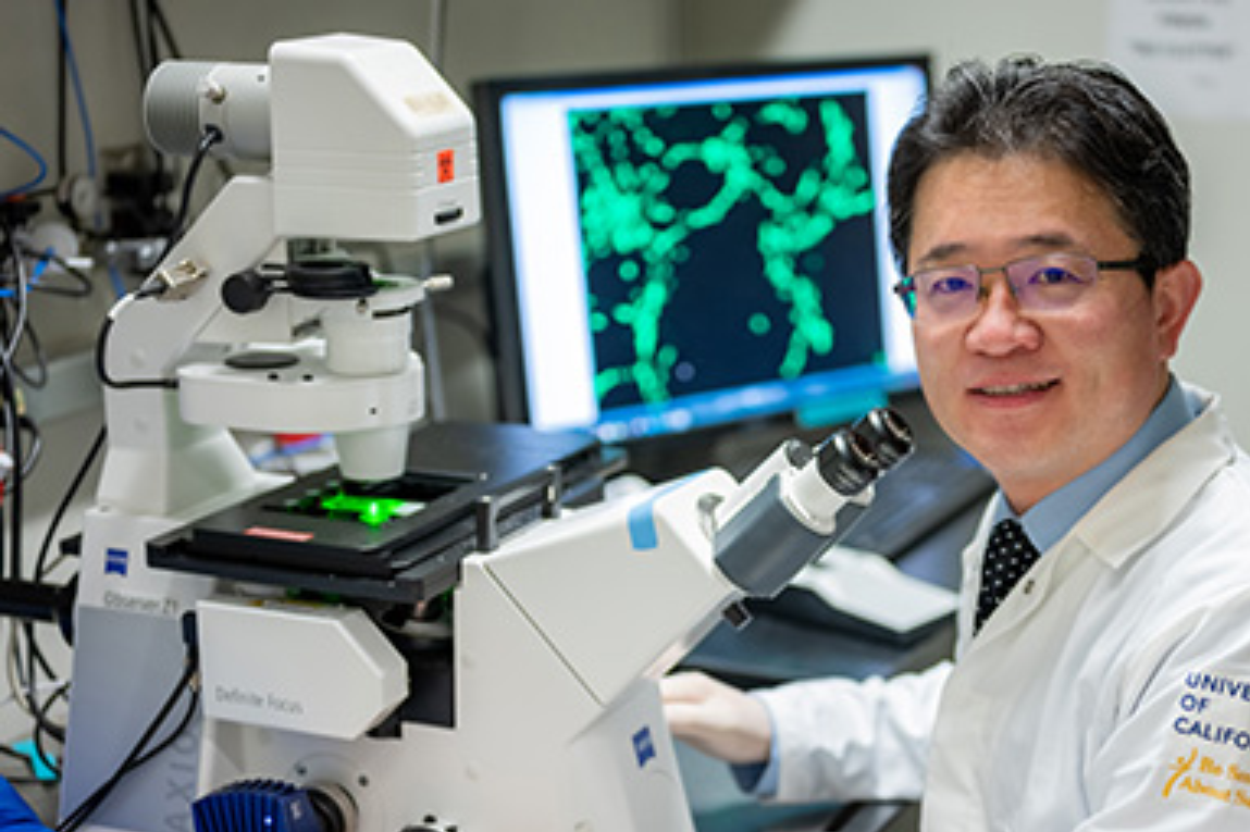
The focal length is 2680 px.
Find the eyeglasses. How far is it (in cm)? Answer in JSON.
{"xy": [1019, 278], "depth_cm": 161.4}
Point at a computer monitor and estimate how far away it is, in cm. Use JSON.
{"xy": [693, 246], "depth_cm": 243.0}
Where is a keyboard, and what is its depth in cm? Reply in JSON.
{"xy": [921, 500], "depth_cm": 247.5}
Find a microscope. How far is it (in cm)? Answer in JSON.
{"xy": [390, 566], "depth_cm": 159.2}
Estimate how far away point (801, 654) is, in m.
2.133
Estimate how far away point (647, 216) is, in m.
2.383
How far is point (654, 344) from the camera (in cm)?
240.5
